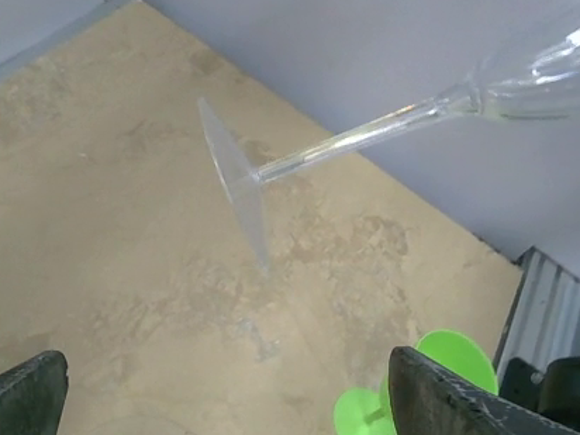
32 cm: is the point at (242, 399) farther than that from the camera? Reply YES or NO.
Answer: YES.
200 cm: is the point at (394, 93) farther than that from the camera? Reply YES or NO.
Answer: NO.
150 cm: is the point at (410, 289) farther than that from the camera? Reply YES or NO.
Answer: NO.
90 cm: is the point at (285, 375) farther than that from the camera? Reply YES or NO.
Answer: NO.
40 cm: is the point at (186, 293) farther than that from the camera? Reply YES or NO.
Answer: YES.
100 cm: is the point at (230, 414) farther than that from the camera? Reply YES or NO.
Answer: NO.
